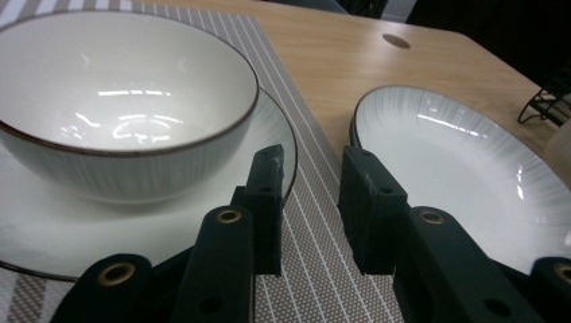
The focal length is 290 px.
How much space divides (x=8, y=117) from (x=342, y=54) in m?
0.353

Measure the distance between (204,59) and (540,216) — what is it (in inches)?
10.64

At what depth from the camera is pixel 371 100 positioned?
0.240 m

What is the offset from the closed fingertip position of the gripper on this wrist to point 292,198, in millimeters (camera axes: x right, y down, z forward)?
(-5, 17, 85)

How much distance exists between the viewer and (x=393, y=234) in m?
0.061

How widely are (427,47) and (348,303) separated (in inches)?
19.08

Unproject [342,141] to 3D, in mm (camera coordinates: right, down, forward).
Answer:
(50, -18, 256)

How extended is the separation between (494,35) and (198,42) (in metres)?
1.605

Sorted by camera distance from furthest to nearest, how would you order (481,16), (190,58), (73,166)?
(481,16) > (190,58) > (73,166)

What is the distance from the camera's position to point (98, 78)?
163mm

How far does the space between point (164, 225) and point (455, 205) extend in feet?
0.679

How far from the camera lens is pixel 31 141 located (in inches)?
3.66

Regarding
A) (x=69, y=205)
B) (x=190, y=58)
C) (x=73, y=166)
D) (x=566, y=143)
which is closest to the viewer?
(x=73, y=166)

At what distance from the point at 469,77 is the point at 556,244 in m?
0.332

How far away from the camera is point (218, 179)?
184 millimetres

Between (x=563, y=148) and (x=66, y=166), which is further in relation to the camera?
(x=563, y=148)

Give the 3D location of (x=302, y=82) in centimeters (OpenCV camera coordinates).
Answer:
(1.8, -8.4, 31.0)

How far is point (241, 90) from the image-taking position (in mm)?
162

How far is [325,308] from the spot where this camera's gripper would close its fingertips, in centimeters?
8.1

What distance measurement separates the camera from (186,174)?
0.399ft

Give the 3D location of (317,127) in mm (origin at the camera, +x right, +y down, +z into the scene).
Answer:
(28, -31, 261)

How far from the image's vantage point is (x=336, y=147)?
0.817 ft

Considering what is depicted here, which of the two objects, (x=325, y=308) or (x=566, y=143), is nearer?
(x=325, y=308)

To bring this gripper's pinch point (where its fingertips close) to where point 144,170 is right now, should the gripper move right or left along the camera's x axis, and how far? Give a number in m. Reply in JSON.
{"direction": "left", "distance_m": 0.061}

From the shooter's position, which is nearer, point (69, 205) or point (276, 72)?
point (69, 205)

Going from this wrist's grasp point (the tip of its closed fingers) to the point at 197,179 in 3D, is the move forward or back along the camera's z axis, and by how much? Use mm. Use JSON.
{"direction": "forward", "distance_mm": 18}

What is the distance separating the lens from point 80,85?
0.512 ft
